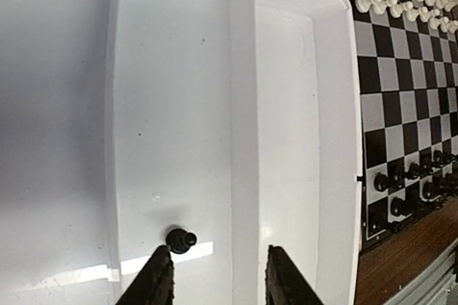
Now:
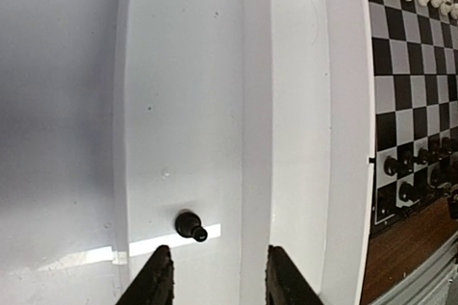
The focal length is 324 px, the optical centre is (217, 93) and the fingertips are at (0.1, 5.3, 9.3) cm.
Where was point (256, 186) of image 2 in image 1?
[245, 205]
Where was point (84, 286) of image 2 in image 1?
[79, 304]
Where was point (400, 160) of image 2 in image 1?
[391, 176]
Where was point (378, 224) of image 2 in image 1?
[370, 240]
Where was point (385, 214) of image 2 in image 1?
[376, 229]
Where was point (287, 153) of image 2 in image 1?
[274, 173]
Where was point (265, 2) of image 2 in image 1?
[249, 28]
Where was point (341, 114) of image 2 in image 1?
[328, 133]
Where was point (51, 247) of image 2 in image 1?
[47, 266]
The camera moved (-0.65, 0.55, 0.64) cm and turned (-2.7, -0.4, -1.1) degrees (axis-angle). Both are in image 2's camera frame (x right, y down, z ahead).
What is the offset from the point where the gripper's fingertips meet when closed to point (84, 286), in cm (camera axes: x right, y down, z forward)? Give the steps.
In image 1: (79, 304)
Lens distortion: too large to triangulate
Depth by eye ~ 15.0 cm
Right of the camera ~ -7.5 cm
Down from the camera ~ 10.9 cm
From the fingertips = (right, down, depth) - fingertips = (-7.5, 10.9, 15.0) - (0.1, 5.3, 9.3) = (-7.6, 5.6, 5.7) cm
Between the fingers? no
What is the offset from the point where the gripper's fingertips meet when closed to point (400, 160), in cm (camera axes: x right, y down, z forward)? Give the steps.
In image 1: (391, 176)
Lens distortion: too large to triangulate
Depth by eye ~ 25.7 cm
Right of the camera ~ 16.6 cm
Down from the camera ~ 6.1 cm
From the fingertips = (right, down, depth) - fingertips = (16.6, 6.1, 25.7) - (0.1, 5.3, 9.3) = (16.5, 0.8, 16.4) cm
Between the fingers? no
